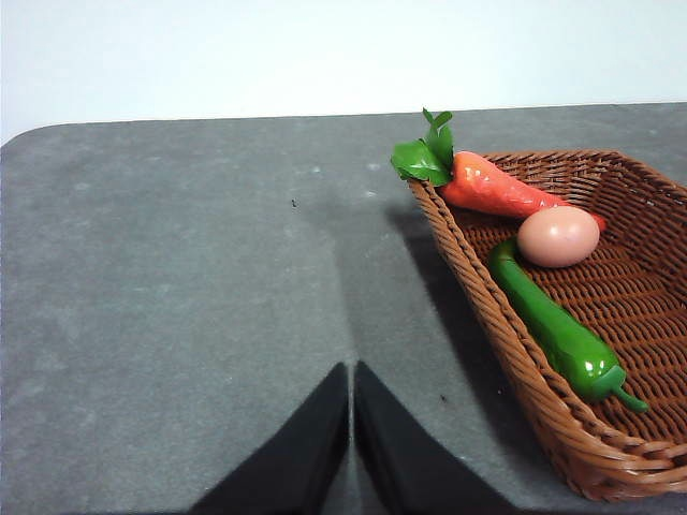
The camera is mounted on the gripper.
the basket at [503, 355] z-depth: 22.5 centimeters.
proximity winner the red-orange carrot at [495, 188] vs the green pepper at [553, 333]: The green pepper.
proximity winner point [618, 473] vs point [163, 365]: Point [618, 473].
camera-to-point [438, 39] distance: 70.5 centimeters.
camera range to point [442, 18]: 69.1 centimeters.
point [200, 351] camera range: 30.5 centimeters.
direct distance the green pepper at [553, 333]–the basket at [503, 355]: 5.2 centimeters.
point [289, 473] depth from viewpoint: 7.4 centimeters.
